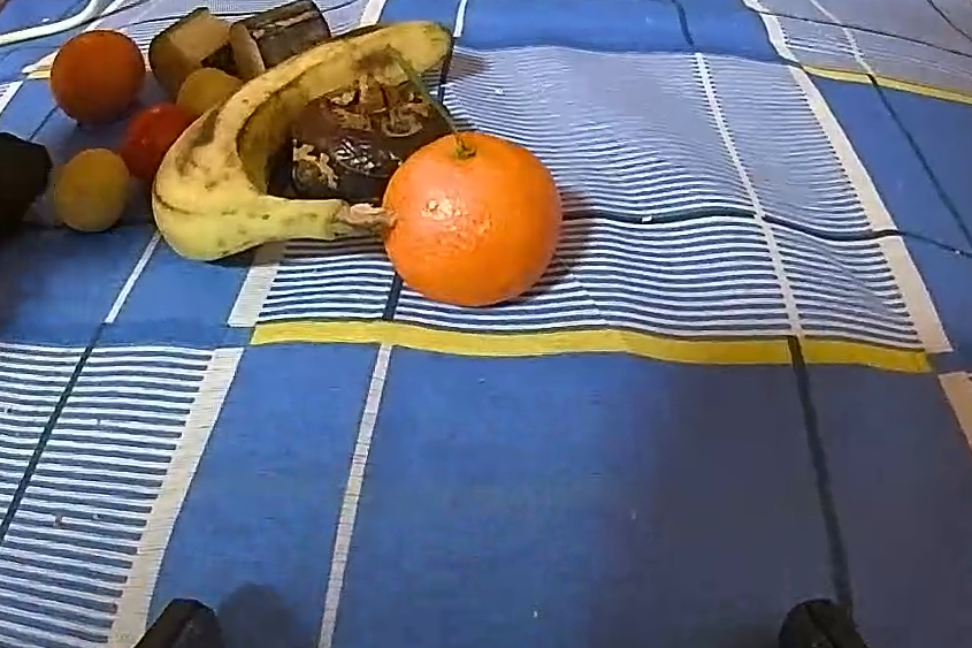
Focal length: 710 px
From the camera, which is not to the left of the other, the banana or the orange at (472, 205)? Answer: the orange
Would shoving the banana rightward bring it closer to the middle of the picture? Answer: yes
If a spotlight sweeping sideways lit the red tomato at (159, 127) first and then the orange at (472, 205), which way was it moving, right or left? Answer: right
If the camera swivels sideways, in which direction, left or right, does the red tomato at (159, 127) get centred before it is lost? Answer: left
